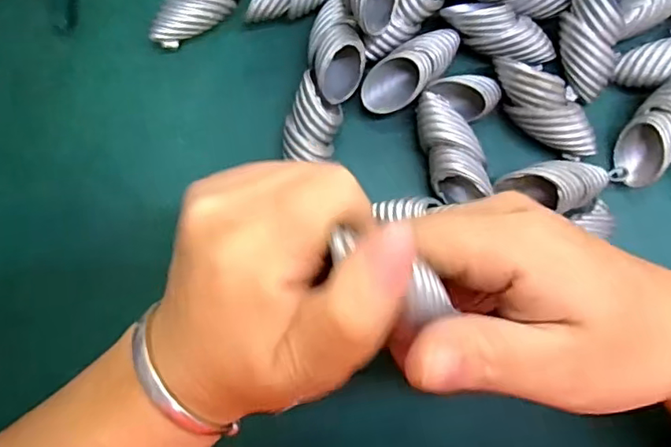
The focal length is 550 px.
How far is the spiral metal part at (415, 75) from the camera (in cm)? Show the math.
Edges: (365, 108), (454, 30)
Real size ≈ 6.2 cm
Size in pixels = √((454 − 365)² + (108 − 30)²) = 118 px
Depth = focal length × real size / size in pixels = 550 × 6.2 / 118 = 28.9 cm
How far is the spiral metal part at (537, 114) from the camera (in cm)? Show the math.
Edges: (508, 58), (578, 159)
Real size ≈ 6.2 cm
Size in pixels = √((578 − 508)² + (159 − 58)²) = 123 px
Depth = focal length × real size / size in pixels = 550 × 6.2 / 123 = 27.7 cm
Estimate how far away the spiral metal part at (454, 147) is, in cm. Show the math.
Edges: (426, 89), (456, 203)
Real size ≈ 5.9 cm
Size in pixels = √((456 − 426)² + (203 − 89)²) = 118 px
Depth = focal length × real size / size in pixels = 550 × 5.9 / 118 = 27.5 cm
